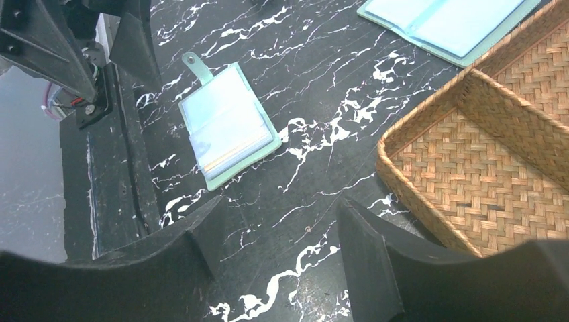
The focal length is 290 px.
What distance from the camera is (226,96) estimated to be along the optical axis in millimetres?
386

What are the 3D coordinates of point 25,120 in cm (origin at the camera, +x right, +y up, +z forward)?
(-51.2, 8.6, 56.8)

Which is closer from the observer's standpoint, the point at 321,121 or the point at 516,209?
the point at 516,209

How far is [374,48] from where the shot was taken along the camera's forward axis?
344mm

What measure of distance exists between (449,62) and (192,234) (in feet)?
1.053

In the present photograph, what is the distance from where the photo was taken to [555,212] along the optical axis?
0.224 metres

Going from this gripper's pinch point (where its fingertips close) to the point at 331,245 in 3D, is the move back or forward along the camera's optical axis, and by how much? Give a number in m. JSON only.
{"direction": "forward", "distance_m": 0.128}

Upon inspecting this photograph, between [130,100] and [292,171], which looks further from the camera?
[130,100]

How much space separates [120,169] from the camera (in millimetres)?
424

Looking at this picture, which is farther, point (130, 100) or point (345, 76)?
point (130, 100)

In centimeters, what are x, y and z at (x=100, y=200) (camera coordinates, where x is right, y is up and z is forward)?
(-26.5, -5.3, 41.4)

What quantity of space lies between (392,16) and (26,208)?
0.610 meters

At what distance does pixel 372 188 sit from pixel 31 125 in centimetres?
64.1

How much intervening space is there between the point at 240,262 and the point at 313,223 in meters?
0.087

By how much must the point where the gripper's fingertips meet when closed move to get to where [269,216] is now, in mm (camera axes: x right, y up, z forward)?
(-15, -37, 162)

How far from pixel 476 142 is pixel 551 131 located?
65mm

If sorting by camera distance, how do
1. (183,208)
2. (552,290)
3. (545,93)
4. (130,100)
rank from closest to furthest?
(552,290), (545,93), (183,208), (130,100)

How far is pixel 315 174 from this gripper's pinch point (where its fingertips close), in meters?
0.165

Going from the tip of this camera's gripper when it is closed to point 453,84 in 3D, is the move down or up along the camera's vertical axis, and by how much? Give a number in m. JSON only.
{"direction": "up", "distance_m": 0.083}

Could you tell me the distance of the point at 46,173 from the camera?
47.9cm

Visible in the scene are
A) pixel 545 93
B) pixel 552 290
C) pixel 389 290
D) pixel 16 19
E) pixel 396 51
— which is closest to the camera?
pixel 552 290

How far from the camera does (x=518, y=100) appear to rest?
0.208m

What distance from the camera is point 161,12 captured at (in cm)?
54.2

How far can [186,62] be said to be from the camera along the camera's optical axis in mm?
417

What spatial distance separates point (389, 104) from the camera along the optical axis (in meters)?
0.310

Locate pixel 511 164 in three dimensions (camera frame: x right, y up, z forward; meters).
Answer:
(0.194, 0.000, 0.246)

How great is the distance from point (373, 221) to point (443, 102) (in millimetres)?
199
